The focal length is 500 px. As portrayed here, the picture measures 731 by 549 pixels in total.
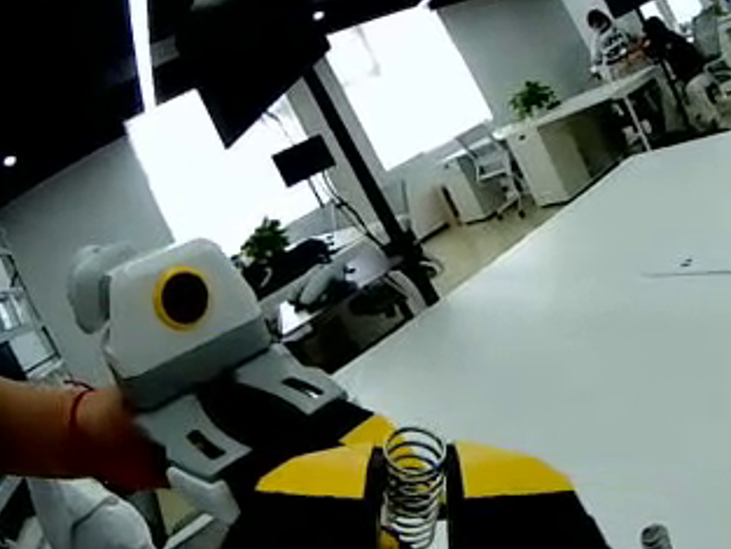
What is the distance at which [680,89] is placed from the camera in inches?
138.12

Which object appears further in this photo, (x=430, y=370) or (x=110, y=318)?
(x=430, y=370)

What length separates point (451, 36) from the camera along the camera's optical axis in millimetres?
5320

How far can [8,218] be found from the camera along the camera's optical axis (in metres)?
3.933

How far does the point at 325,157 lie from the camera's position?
4398mm

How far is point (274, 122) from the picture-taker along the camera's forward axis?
4.714 metres

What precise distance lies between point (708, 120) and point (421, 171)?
119.08 inches

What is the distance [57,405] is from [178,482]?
151mm

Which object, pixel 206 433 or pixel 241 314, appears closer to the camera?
pixel 206 433

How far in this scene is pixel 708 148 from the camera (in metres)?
0.862

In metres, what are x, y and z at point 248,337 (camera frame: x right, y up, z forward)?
(-0.056, -0.031, 0.232)

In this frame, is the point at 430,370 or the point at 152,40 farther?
the point at 152,40

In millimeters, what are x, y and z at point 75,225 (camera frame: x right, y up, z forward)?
(-2791, 382, 4136)

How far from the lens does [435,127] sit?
5.266 meters

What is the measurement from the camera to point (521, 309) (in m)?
0.709

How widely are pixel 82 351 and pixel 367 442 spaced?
480.3 centimetres

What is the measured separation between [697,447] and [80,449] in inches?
16.41

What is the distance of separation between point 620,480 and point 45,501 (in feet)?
3.207

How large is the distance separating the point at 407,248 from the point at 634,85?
3106mm

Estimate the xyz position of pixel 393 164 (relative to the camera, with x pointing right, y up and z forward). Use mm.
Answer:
(290, 1160, 5131)

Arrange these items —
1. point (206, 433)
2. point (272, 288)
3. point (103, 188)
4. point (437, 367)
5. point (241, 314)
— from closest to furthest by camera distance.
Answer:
1. point (206, 433)
2. point (241, 314)
3. point (437, 367)
4. point (272, 288)
5. point (103, 188)

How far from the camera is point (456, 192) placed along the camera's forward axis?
5.017m

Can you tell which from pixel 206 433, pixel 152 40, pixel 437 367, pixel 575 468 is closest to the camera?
pixel 206 433
